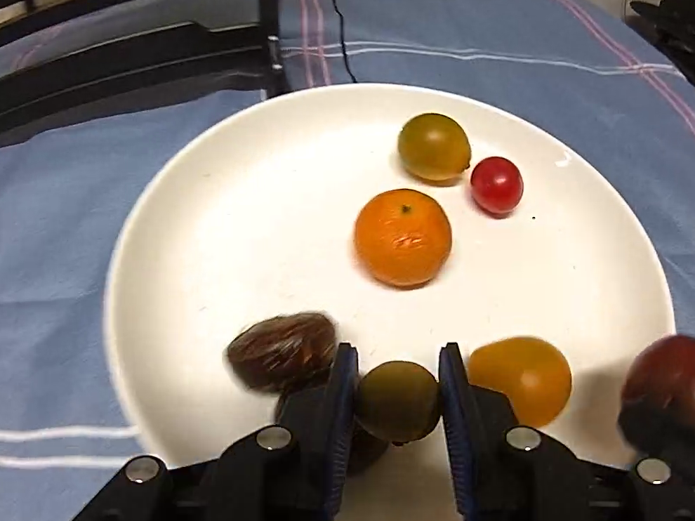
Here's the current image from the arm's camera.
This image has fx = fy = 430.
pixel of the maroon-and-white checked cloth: no maroon-and-white checked cloth in this image
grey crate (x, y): not in the image
green-orange tomato (x, y): (434, 146)
mandarin position in the image: (402, 237)
pixel of the yellow-orange tomato: (521, 378)
